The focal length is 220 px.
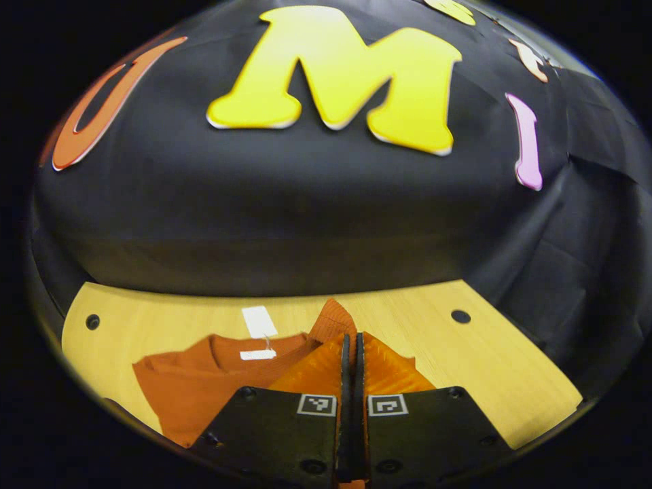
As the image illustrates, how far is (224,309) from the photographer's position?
14.32 inches

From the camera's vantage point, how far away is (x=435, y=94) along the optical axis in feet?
0.762

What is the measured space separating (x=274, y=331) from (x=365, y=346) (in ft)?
0.879

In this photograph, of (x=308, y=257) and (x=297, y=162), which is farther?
(x=308, y=257)

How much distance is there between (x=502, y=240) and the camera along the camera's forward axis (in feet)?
1.413

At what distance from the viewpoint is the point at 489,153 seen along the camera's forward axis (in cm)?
28.8

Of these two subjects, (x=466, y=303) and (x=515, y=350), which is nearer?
(x=515, y=350)

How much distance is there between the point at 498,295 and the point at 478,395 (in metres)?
0.515

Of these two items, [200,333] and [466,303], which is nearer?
[200,333]

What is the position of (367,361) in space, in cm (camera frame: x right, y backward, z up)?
(2.0, -9.7, -7.0)

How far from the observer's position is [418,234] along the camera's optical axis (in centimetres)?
36.4

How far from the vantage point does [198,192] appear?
259 millimetres

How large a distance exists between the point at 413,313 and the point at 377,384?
377mm

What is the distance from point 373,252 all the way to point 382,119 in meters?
0.247

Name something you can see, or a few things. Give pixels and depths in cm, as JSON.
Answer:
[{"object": "white tag", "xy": [258, 320], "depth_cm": 35.4}]

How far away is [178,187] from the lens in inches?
9.72

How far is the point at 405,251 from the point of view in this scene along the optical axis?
0.382 m

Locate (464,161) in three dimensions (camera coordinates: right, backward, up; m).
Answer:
(0.232, -0.292, 0.167)
